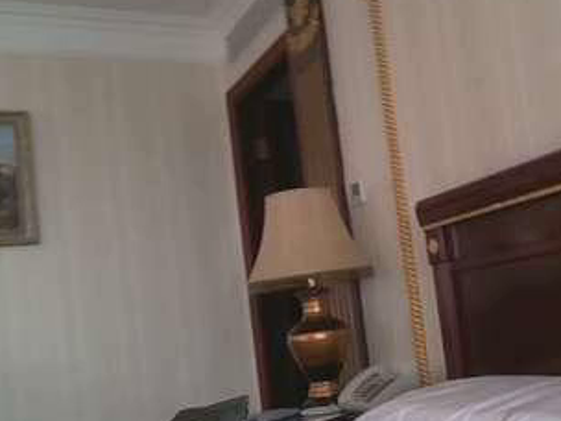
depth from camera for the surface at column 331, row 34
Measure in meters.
Roughly 2.708 m.
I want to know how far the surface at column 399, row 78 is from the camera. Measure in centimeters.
Roughly 227.1 cm.
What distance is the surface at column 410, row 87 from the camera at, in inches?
Roughly 87.2 in.
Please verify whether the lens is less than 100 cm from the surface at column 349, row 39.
No.
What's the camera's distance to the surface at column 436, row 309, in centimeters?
Roughly 201.1 cm.
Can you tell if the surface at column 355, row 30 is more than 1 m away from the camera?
Yes.
